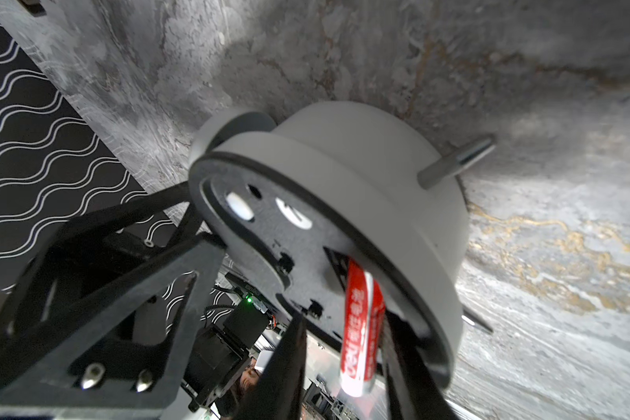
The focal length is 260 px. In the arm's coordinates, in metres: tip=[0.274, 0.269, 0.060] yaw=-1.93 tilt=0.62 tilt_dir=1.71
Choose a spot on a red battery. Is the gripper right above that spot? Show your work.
Red battery: at (361, 327)
Going straight down, the gripper lands at: (349, 329)
Error right in the image ≈ 0.005 m
Error up in the image ≈ 0.017 m
Image right, in the arm's axes = (cos(yaw), sin(yaw)) = (cos(-1.93), sin(-1.93)) = (-0.352, -0.936)
Image up, in the arm's axes = (-sin(yaw), cos(yaw)) = (0.936, -0.352)
Move = error right × image right + error up × image up = 0.005 × (-0.352, -0.936) + 0.017 × (0.936, -0.352) = (0.014, -0.011) m
Target = tip + move = (0.274, 0.269) + (0.014, -0.011) = (0.288, 0.258) m
Distance to move = √(0.014² + (-0.011)²) = 0.018 m
Lined up (within 0.02 m)? 0.018 < 0.02, so yes
